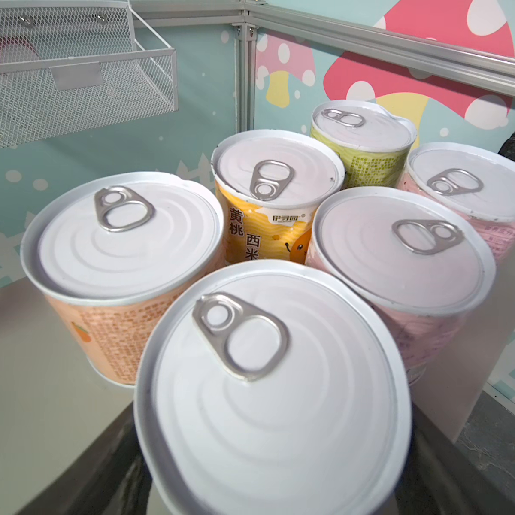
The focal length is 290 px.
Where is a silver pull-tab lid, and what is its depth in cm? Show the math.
Location: (217, 329)
Endpoints: (193, 314), (280, 359)
Apparent size = sqrt((280 - 193)**2 + (359 - 314)**2) = 98 px
Actual size ~ 3.1 cm
Depth = focal length * actual size / apparent size = 290 * 3.1 / 98 = 9.2 cm
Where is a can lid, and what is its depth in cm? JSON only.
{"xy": [486, 186], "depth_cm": 16.1}
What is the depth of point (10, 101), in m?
0.308
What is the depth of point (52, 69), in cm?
31.1
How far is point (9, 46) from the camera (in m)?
0.381
